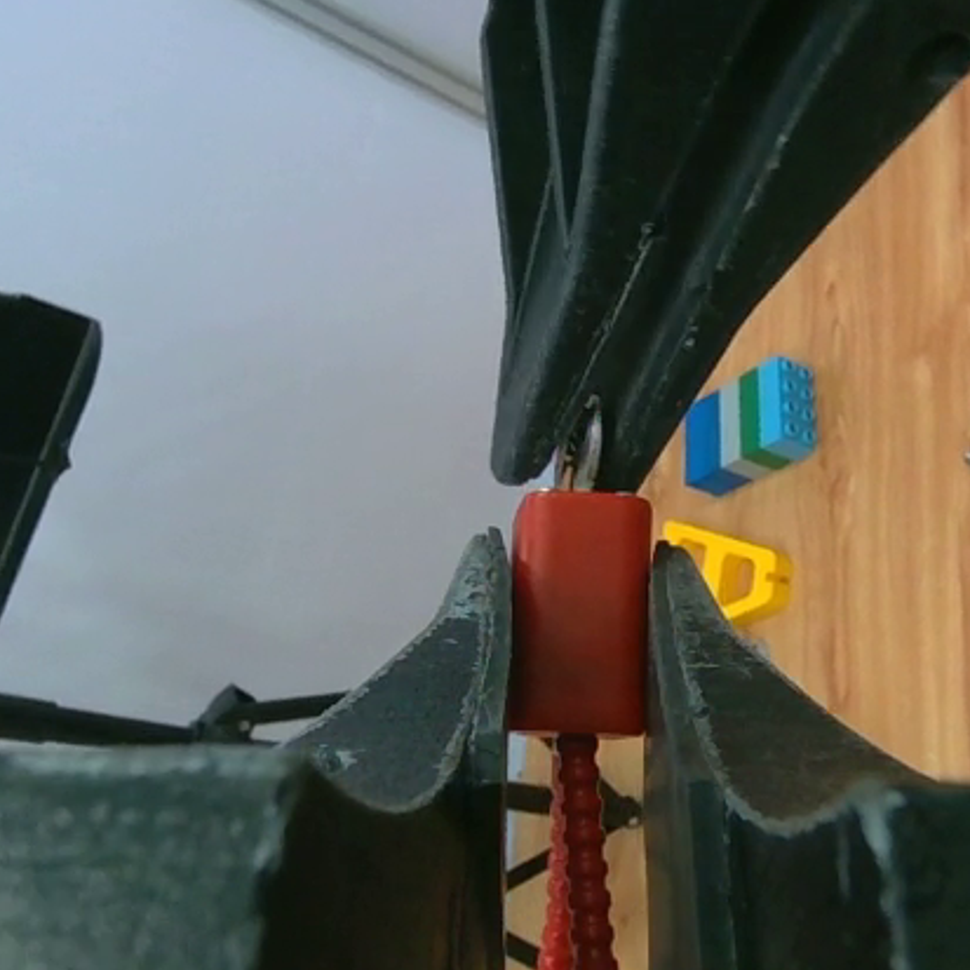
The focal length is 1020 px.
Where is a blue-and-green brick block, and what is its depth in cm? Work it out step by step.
Position in the image: (752, 421)
Opposite edges: (686, 453), (813, 396)
Size in pixels = √((813 - 686)² + (453 - 396)²) = 139 px
True size ≈ 10.1 cm
Depth = focal length × true size / size in pixels = 1020 × 10.1 / 139 = 74.1 cm
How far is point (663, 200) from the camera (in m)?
0.12
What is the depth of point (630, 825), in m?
0.69
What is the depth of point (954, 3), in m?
0.11
